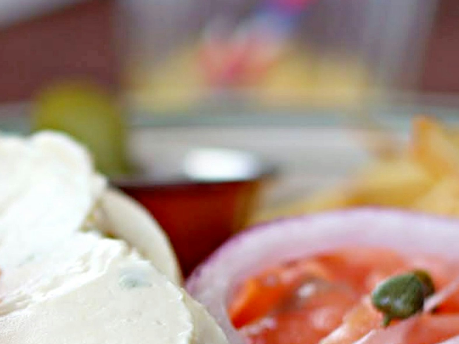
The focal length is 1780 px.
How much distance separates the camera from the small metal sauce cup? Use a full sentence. As far as I can tell, the small metal sauce cup is 365 millimeters from the camera.
